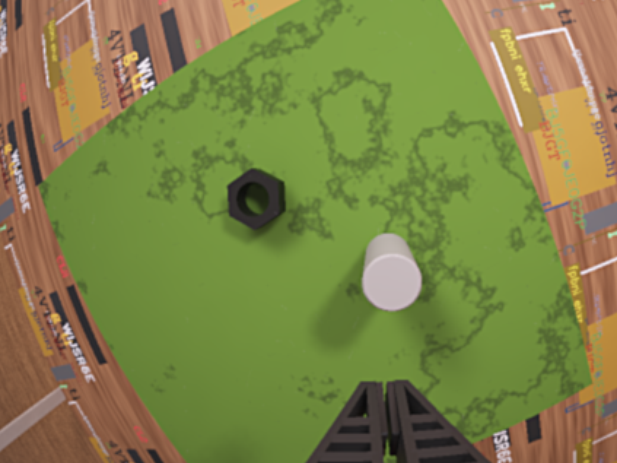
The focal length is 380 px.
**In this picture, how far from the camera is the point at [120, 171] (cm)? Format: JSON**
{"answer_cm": 30.9}

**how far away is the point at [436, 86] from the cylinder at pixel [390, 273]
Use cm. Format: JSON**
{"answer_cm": 14.8}

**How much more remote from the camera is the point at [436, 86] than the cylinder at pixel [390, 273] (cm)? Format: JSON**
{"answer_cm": 5.1}

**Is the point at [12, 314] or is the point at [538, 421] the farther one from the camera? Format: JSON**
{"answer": "point at [12, 314]"}

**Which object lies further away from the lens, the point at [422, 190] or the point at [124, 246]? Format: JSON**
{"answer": "point at [124, 246]"}

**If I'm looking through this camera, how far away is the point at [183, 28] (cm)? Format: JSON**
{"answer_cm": 28.2}

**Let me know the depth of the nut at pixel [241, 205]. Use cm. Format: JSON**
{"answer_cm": 28.0}

